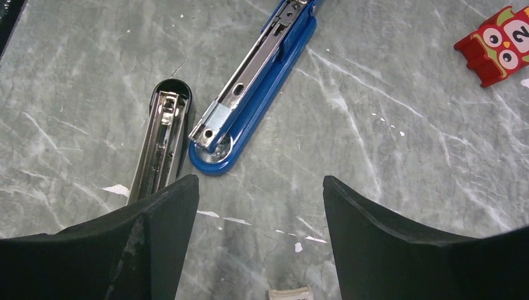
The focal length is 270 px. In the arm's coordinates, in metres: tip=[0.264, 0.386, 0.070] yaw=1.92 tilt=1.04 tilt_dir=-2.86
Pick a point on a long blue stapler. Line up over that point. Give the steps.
Long blue stapler: at (223, 130)
Spot straight below the gripper: (253, 186)
Gap right in the picture ≈ -0.023 m
Gap up in the picture ≈ 0.039 m
Picture right, in the arm's axes = (cos(yaw), sin(yaw)) = (cos(1.92), sin(1.92)) = (-0.342, 0.940)
Picture up, in the arm's axes = (-sin(yaw), cos(yaw)) = (-0.940, -0.342)
Move = gap right · picture right + gap up · picture up = -0.023 · (-0.342, 0.940) + 0.039 · (-0.940, -0.342) = (-0.029, -0.035) m
Target = tip + move = (0.264, 0.386) + (-0.029, -0.035) = (0.235, 0.351) m
Length of the move = √((-0.029)² + (-0.035)²) = 0.045 m
Lined up already (within 0.02 m)? 0.045 ≥ 0.02, so no
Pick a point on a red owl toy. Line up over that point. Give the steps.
Red owl toy: at (493, 48)
Spot straight below the gripper: (253, 186)
Gap right in the picture ≈ 0.203 m
Gap up in the picture ≈ 0.116 m
Picture right, in the arm's axes = (cos(yaw), sin(yaw)) = (cos(1.92), sin(1.92)) = (-0.342, 0.940)
Picture up, in the arm's axes = (-sin(yaw), cos(yaw)) = (-0.940, -0.342)
Move = gap right · picture right + gap up · picture up = 0.203 · (-0.342, 0.940) + 0.116 · (-0.940, -0.342) = (-0.178, 0.151) m
Target = tip + move = (0.264, 0.386) + (-0.178, 0.151) = (0.086, 0.537) m
Length of the move = √((-0.178)² + 0.151²) = 0.233 m
Lined up already (within 0.02 m)? 0.233 ≥ 0.02, so no
